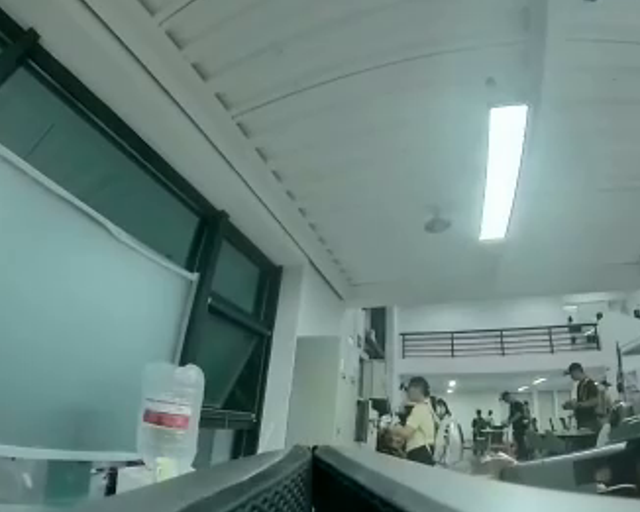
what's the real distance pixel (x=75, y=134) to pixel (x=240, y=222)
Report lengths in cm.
approximately 132.7 cm
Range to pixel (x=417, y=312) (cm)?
approximately 562.8 cm
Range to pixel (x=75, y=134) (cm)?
approximately 133.2 cm
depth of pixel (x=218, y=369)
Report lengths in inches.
approximately 85.9 in
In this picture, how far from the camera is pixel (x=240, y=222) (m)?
approximately 2.385 m
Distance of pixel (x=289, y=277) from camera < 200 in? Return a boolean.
true
